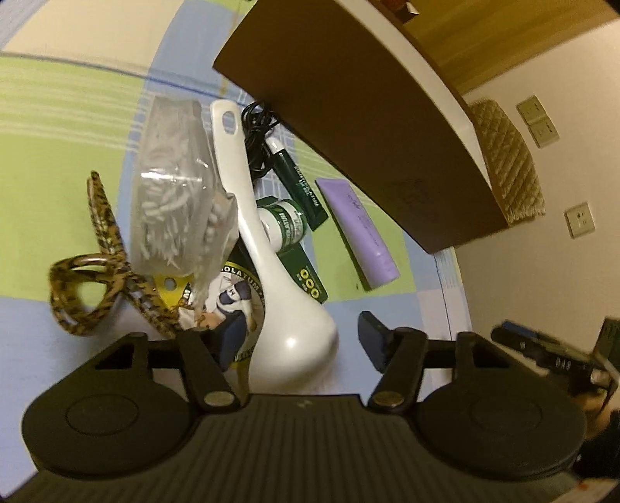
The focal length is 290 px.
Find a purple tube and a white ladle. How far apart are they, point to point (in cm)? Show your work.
Purple tube: pixel (360, 232), depth ≈ 25.6 cm
White ladle: pixel (271, 266), depth ≈ 14.7 cm
Difference in the image plane ≈ 7.1 cm
Depth difference = 25.6 - 14.7 = 10.9 cm
Distance = √(difference in the image plane² + depth difference²) = √(7.1² + 10.9²) = 13.0 cm
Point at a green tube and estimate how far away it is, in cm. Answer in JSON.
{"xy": [298, 181], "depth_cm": 23.9}
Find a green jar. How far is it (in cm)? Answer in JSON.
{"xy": [287, 224], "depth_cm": 18.9}
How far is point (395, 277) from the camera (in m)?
0.253
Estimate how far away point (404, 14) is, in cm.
38.0
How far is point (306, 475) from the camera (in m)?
0.039
